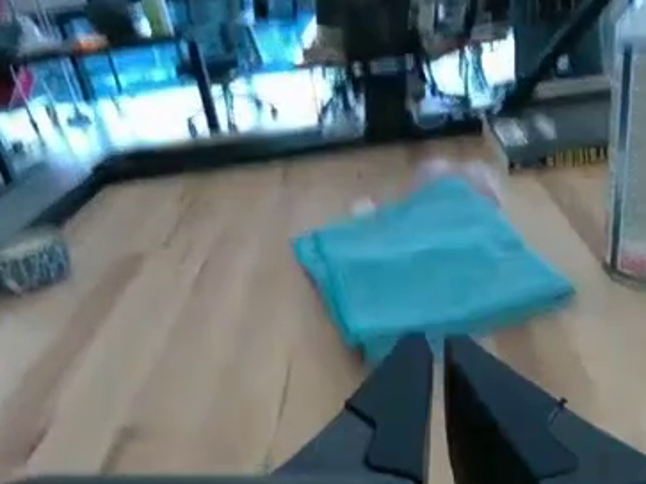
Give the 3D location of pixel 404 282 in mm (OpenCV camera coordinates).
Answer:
(56, 27, 384)

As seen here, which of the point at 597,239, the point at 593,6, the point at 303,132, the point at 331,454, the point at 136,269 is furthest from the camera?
the point at 303,132

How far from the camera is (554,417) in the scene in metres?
0.07

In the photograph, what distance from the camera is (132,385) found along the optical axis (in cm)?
37.1

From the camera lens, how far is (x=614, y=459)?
5.8 centimetres

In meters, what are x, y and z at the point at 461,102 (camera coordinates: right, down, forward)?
(0.184, -0.183, 0.751)

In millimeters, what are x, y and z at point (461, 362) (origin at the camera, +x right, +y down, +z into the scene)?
(22, 19, 88)

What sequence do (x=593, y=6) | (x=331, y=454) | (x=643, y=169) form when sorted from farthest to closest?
(x=593, y=6) → (x=643, y=169) → (x=331, y=454)

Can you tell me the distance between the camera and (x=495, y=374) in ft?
0.27

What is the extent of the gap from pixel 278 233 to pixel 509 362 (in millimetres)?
287

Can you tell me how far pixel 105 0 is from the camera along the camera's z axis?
3481 mm

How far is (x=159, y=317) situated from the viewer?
44.2 centimetres

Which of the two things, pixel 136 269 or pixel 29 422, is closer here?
pixel 29 422

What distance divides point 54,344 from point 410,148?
17.13 inches

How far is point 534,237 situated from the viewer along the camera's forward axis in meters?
0.45

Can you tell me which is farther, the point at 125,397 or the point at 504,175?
the point at 504,175

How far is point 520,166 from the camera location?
574mm

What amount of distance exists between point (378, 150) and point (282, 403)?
0.44 m

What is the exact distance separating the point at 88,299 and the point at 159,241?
3.96 inches

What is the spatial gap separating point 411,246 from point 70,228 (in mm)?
398

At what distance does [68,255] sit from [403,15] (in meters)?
0.36

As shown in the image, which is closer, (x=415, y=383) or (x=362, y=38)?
(x=415, y=383)

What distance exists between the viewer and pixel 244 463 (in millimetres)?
284
